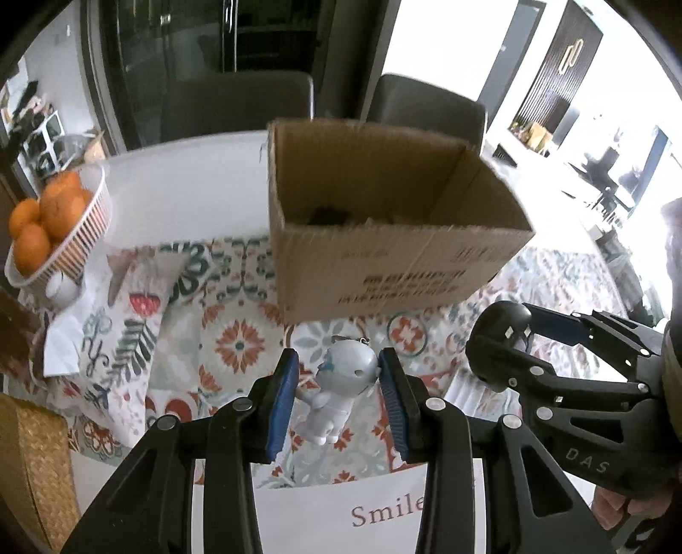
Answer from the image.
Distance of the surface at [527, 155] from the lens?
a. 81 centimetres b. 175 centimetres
b
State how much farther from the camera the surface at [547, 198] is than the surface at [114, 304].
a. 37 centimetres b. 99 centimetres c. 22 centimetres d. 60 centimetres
a
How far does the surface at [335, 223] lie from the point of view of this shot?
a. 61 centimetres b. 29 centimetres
b
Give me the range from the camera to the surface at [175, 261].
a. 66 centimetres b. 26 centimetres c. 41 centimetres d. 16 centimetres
b
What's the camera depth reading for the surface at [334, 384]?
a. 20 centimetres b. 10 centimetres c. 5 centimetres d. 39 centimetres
b
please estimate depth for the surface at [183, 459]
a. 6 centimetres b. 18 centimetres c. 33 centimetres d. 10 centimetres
a
